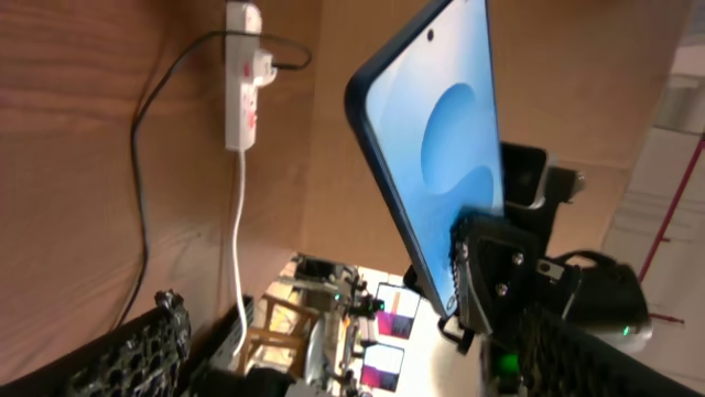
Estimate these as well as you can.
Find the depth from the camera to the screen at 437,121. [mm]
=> approximately 129 mm
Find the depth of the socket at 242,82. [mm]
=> approximately 507 mm
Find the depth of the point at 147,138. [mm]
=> approximately 385 mm
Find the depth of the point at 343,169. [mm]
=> approximately 980 mm
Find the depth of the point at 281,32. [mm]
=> approximately 662 mm
